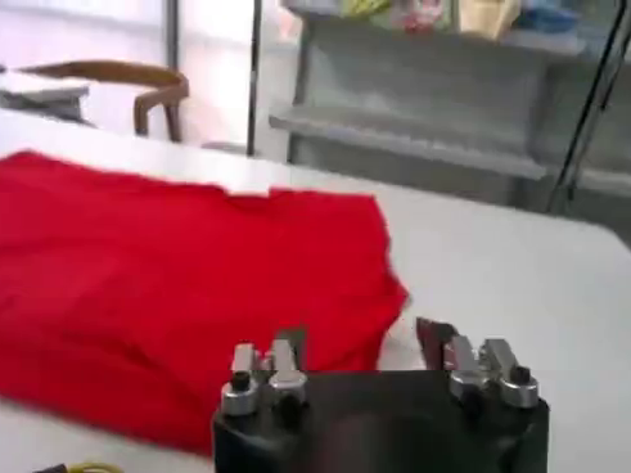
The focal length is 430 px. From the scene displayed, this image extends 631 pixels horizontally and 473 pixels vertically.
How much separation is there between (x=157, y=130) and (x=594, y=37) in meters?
1.893

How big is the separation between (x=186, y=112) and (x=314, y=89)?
2.530 ft

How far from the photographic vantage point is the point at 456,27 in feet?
3.815

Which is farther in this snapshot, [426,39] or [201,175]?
[426,39]

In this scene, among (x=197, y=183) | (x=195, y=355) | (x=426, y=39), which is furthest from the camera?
(x=426, y=39)

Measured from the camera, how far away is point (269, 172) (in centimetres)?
68.4

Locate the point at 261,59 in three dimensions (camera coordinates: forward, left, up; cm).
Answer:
(128.7, 15.7, 52.2)

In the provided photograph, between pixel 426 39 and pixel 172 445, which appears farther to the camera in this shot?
pixel 426 39

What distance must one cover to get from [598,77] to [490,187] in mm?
619

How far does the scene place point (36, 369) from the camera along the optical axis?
10.91 inches

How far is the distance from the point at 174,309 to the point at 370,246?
0.692 ft

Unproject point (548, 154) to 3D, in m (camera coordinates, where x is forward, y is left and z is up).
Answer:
(1.348, -0.773, 0.272)

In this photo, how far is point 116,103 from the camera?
2.192 metres

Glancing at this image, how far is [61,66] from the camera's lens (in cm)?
179.9

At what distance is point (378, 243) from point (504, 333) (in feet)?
0.521

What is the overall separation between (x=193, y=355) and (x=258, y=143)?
122.1 cm

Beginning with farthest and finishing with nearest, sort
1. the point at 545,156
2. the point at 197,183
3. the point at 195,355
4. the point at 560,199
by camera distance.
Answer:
the point at 545,156 → the point at 560,199 → the point at 197,183 → the point at 195,355

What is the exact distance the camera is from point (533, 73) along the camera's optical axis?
4.774ft

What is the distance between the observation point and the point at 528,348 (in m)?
0.341

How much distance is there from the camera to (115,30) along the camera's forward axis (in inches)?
83.46

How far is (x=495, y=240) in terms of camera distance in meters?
0.542

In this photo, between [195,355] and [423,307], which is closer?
[195,355]

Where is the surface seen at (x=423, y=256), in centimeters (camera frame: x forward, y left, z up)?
(47.8, -12.4, -2.3)
